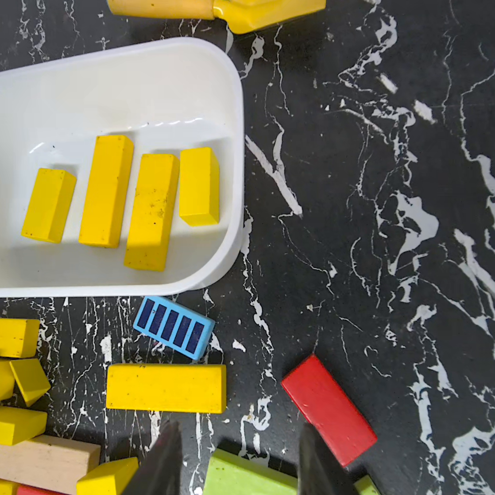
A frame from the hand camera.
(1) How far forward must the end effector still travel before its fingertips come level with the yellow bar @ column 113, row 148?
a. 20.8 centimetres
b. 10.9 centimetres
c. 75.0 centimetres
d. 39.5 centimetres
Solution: a. 20.8 centimetres
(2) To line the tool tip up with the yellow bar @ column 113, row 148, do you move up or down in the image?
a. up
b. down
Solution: a. up
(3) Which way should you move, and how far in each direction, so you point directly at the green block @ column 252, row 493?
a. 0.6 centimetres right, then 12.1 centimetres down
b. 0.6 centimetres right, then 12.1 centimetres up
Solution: a. 0.6 centimetres right, then 12.1 centimetres down
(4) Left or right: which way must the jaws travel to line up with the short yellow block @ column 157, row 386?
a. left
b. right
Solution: a. left
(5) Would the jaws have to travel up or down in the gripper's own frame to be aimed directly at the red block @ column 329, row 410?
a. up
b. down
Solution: b. down
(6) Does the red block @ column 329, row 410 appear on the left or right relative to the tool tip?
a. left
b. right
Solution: b. right
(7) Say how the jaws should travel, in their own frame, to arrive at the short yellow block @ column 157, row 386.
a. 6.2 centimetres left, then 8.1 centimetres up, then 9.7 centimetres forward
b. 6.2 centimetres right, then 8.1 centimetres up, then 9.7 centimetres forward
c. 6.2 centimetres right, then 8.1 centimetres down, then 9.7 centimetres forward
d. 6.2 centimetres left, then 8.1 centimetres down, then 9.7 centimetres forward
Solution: d. 6.2 centimetres left, then 8.1 centimetres down, then 9.7 centimetres forward
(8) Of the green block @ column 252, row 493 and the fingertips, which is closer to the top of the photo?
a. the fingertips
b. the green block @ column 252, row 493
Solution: a. the fingertips
